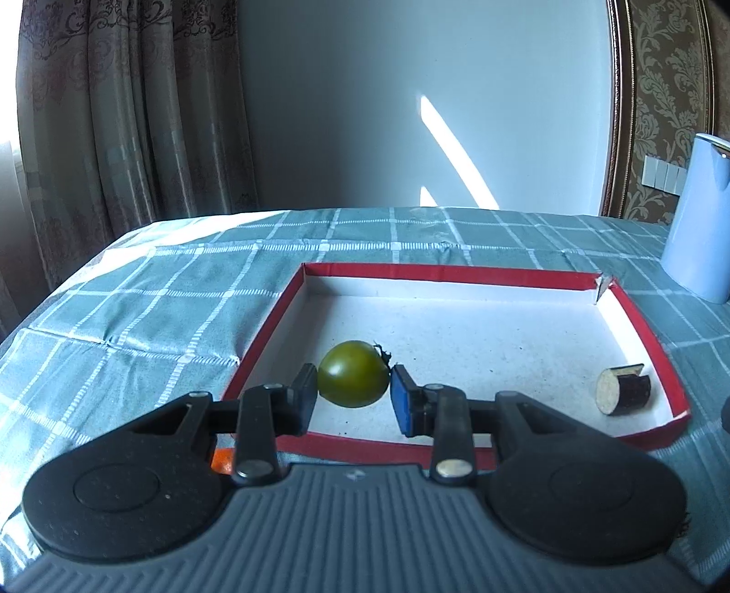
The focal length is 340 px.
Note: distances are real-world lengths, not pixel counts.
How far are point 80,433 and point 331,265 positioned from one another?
275mm

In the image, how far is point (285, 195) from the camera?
1231mm

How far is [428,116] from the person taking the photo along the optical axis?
933mm

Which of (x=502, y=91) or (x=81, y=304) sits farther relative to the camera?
(x=502, y=91)

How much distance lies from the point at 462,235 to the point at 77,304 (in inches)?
21.25

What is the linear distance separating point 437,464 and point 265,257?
0.38 m

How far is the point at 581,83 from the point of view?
0.69 metres

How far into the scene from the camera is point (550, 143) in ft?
2.72

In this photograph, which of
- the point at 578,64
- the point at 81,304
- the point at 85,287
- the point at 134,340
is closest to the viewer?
the point at 134,340

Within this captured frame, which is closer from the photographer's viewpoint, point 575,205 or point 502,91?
point 502,91

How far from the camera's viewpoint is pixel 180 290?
35.9 cm

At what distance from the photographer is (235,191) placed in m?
1.19

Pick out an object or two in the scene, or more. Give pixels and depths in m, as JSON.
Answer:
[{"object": "red-rimmed tray", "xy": [456, 335], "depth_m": 0.276}]

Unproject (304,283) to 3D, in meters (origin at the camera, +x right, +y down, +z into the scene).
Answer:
(-0.049, -0.006, 0.328)

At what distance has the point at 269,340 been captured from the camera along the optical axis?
0.25 m

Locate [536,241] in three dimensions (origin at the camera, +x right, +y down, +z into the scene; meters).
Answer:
(0.263, -0.069, 0.441)

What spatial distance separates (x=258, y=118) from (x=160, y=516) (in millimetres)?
1287

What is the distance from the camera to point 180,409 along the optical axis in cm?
8.2
